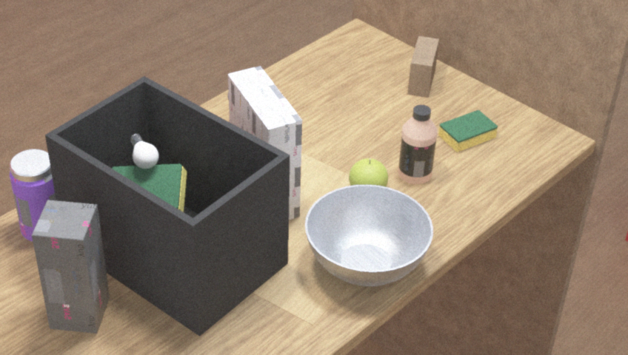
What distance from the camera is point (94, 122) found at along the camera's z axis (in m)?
1.64

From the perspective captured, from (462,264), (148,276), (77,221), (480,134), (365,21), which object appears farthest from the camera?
(462,264)

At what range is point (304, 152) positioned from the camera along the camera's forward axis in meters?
1.92

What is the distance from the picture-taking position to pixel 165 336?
1.58 metres

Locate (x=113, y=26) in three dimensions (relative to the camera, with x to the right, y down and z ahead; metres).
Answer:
(-0.722, -0.546, 3.906)

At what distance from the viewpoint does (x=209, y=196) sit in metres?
1.73

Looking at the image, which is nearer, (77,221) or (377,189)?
(77,221)

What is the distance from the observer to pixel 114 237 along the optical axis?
160.4 cm

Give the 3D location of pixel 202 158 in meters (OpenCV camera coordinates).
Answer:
(-0.174, -0.030, 1.694)

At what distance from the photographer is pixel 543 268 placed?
2221 mm

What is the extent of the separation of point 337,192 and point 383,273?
0.19 meters

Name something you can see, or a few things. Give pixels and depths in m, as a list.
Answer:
- box [423, 66]: 2.015 m
- bulb [144, 152]: 1.627 m

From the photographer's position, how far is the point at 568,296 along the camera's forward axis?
2940mm

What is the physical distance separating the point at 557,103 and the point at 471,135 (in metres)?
0.19

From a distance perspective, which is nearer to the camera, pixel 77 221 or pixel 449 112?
pixel 77 221

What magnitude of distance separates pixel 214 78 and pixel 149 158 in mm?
2073

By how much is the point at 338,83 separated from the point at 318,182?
11.67 inches

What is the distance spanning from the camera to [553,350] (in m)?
2.79
